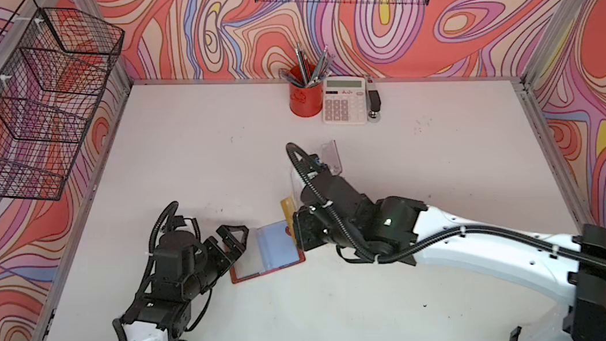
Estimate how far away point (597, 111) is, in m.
0.989
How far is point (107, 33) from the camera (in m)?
0.875
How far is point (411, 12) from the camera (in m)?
1.127
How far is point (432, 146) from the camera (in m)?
1.132
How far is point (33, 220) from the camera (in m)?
0.857
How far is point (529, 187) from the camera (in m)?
1.021
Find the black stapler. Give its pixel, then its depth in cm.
(374, 102), 112.9 cm
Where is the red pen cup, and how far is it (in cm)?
(304, 102), 111.0 cm
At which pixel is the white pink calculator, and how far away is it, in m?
(344, 99), 1.176 m
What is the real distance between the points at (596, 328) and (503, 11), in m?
0.876
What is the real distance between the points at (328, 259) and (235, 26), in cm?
64.9
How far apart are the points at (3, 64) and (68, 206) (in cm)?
39.4
